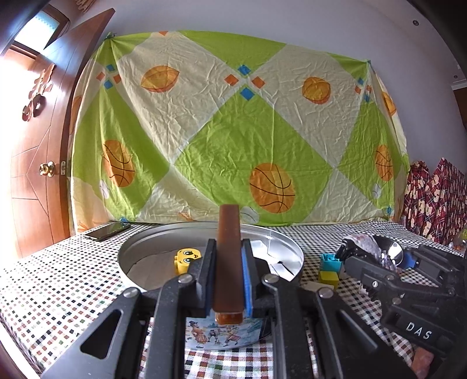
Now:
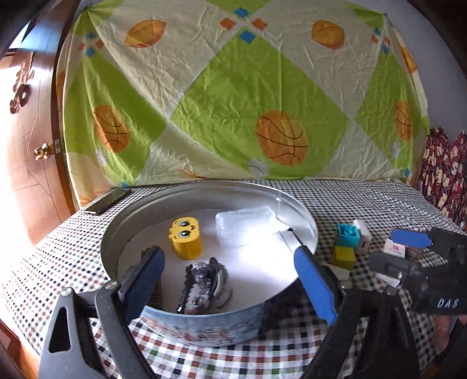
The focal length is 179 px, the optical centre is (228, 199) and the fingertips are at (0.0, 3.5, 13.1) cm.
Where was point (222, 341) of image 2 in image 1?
[228, 342]
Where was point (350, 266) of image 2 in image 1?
[334, 285]
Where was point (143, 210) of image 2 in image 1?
[150, 239]
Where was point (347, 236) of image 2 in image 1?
[330, 261]
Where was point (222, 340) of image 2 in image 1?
[229, 341]
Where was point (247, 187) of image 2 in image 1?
[242, 227]
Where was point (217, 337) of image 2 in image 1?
[225, 335]
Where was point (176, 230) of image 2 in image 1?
[181, 257]
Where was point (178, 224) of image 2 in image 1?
[182, 252]
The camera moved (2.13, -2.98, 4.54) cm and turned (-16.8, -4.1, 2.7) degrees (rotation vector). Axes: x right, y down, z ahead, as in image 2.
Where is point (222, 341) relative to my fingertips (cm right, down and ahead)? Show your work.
In image 1: (228, 342)
Lens distortion: noticeable, but triangulation still works here
With the camera's turn undone = (228, 342) rotated by (16.8, 4.1, -2.7) degrees = (244, 271)
Disparity in y = 271 - 341 = -70 px
Pixels from centre = 271 - 199 = 72 px
Depth = (focal length * move down - pixels from centre * move ahead) / disparity = (179 * (-2.98) - 72 * 4.54) / (-70) = (-533.42 - 326.88) / (-70) = -860.3 / (-70) = 12.3 cm
Right of the camera ~ -0.5 cm
Down from the camera ~ 12.8 cm
From the fingertips = (right, down, depth) - fingertips = (-0.5, 12.8, 12.3) - (0.0, 3.5, 13.1) = (-0.5, 9.3, -0.8) cm
Between the fingers? no
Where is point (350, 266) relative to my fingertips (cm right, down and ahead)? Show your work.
In image 1: (334, 285)
Lens distortion: too large to triangulate
Estimated depth ~ 17.9 cm
Right of the camera ~ 15.8 cm
Down from the camera ~ 8.7 cm
From the fingertips = (right, down, depth) - fingertips = (15.8, 8.7, 17.9) - (0.0, 3.5, 13.1) = (15.8, 5.2, 4.8) cm
Between the fingers? no
